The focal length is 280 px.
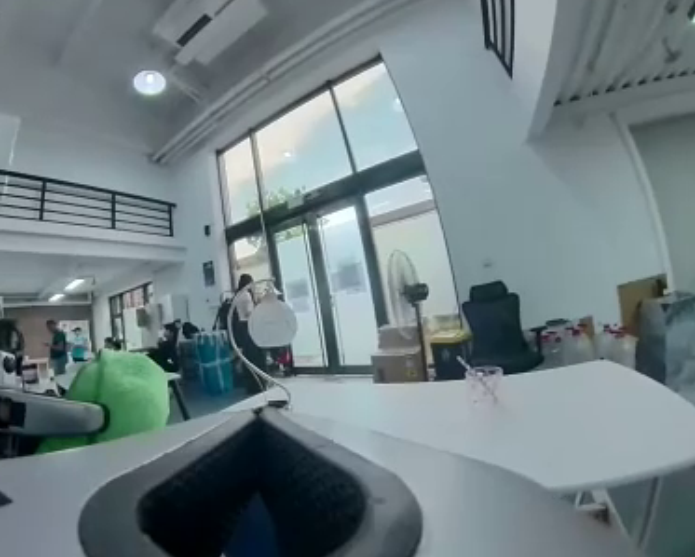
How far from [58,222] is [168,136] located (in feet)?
9.963

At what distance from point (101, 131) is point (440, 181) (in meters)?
5.588

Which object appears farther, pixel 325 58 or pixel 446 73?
pixel 325 58

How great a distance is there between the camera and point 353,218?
3892mm

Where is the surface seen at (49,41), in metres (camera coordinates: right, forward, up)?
(-4.364, 1.965, 3.956)

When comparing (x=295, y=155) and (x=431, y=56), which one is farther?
(x=295, y=155)

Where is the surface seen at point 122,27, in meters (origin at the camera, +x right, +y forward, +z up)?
(-3.115, 2.482, 4.002)

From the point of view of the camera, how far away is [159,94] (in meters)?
3.995

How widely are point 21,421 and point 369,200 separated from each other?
12.966 feet

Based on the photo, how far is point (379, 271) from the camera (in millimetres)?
3754

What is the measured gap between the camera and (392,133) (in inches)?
145.81

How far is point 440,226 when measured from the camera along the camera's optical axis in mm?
3474

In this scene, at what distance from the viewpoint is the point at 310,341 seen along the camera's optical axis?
4.086 m

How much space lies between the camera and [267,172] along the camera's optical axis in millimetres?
4467

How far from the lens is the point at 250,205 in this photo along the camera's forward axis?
4.570m

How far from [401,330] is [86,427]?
3115mm

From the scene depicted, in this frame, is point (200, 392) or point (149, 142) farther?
point (149, 142)

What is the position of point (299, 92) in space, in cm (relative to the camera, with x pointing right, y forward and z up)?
(-63.2, 409.5, 305.6)

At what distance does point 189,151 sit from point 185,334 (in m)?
3.624

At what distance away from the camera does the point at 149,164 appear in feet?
14.616

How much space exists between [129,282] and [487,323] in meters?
7.020
